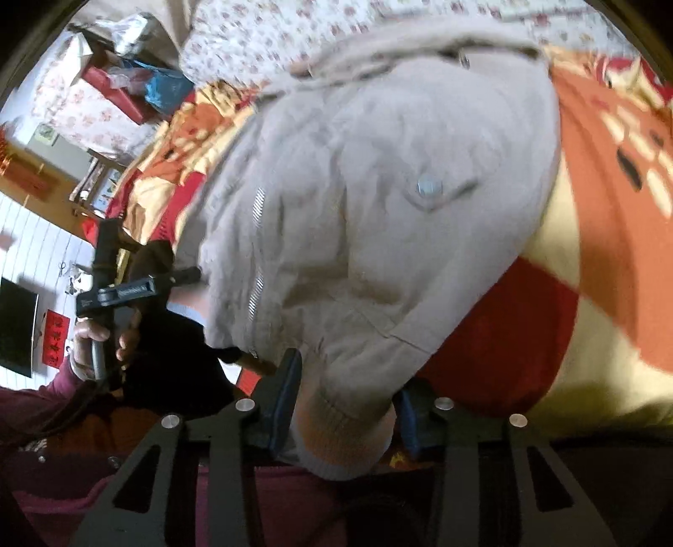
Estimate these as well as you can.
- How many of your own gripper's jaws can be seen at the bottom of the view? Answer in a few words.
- Two jaws
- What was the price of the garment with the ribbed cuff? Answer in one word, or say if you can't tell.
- Unknown
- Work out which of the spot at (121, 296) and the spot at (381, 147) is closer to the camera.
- The closer one is the spot at (381, 147).
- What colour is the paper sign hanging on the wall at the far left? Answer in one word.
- Red
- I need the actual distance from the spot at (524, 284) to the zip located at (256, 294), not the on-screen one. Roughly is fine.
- Looks like 190 mm.
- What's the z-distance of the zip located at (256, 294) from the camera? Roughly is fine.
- That's 203 mm.
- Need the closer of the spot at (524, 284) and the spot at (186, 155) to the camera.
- The spot at (524, 284), I think.
